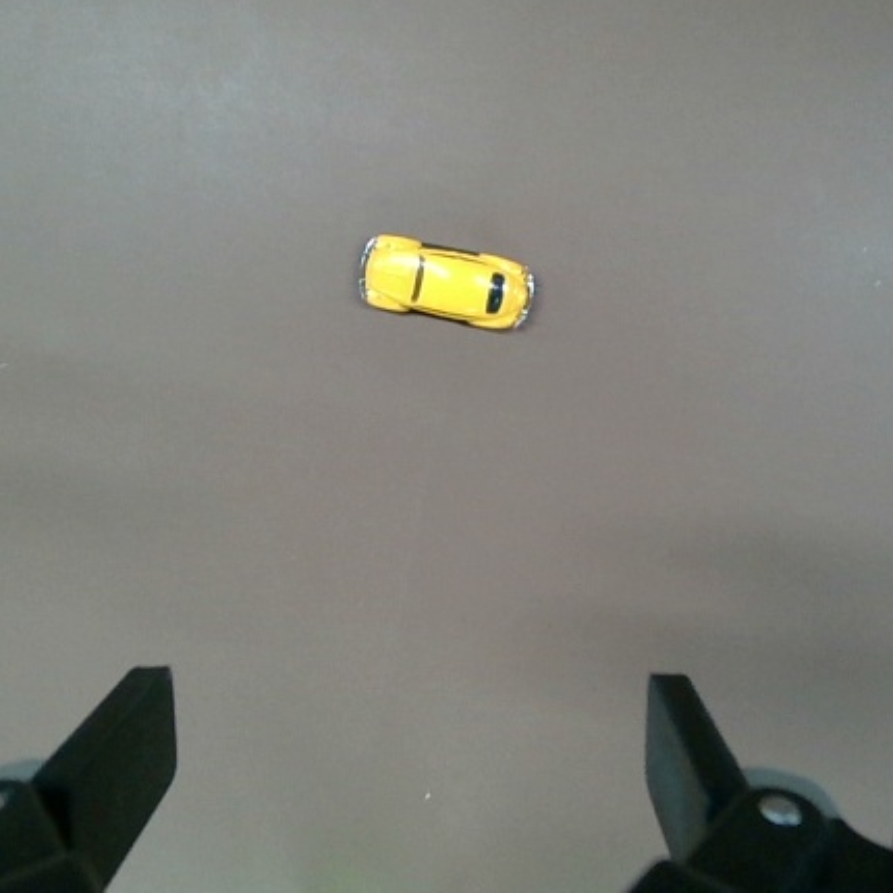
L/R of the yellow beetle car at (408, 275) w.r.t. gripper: Left
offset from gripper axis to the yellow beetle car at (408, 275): 3 cm to the left, 10 cm up
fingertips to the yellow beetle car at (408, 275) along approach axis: 36 cm
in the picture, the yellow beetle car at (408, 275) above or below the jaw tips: Above
